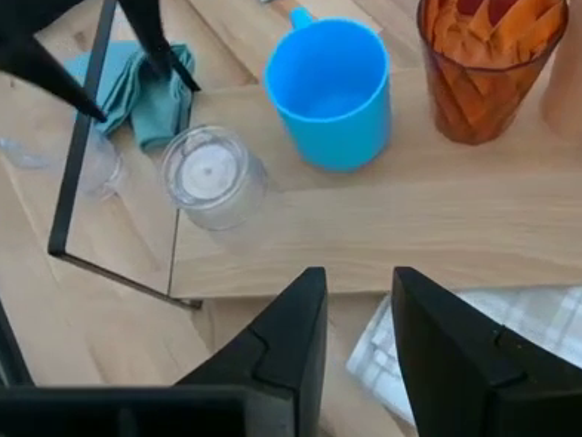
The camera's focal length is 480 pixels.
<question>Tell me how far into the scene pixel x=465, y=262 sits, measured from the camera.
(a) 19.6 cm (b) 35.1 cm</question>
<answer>(b)</answer>
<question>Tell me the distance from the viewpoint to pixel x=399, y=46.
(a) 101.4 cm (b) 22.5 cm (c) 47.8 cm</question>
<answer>(c)</answer>
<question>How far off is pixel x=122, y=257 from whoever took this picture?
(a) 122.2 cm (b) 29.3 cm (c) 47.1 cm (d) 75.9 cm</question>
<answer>(c)</answer>
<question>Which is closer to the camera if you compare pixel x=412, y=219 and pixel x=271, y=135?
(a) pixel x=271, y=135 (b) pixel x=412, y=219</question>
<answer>(b)</answer>
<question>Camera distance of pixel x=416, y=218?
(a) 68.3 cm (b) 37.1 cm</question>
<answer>(b)</answer>
